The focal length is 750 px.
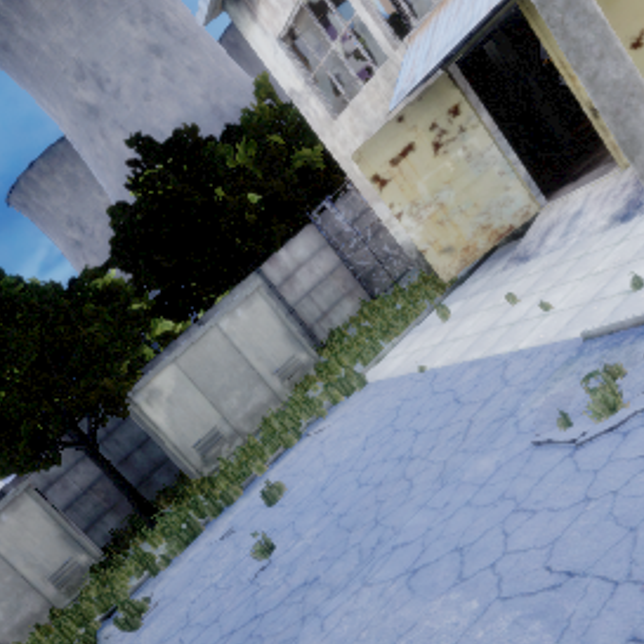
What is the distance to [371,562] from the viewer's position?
913 cm

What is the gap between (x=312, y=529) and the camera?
38.7ft

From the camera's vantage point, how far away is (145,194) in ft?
93.9

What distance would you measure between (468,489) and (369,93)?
14.7m

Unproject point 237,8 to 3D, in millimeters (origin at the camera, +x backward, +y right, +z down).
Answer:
(-23761, -2371, -8438)

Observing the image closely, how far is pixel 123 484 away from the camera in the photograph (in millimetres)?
20924

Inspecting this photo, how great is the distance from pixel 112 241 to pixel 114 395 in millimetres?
10484

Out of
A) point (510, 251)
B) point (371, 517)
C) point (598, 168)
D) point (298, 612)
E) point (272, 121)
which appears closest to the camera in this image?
point (298, 612)

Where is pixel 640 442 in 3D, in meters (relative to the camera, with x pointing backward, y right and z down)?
(-7.29, 3.14, 1.22)

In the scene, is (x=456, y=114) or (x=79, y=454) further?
(x=79, y=454)

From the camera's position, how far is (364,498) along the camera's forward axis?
11366mm

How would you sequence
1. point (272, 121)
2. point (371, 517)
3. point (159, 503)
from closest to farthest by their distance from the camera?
1. point (371, 517)
2. point (159, 503)
3. point (272, 121)

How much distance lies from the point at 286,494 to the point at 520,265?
24.7 feet

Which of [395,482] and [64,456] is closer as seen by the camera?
[395,482]

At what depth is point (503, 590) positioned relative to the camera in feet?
21.6

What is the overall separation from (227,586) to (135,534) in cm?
1052

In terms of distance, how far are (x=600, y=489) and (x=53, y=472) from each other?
21261mm

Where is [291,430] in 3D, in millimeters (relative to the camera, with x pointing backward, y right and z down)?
(-19303, -792, 2909)

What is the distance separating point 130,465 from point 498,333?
15.7 metres

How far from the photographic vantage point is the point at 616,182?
16.3 meters

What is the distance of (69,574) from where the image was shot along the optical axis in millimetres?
20672

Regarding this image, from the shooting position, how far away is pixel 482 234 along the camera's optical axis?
19.4 m

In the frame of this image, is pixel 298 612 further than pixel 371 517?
No
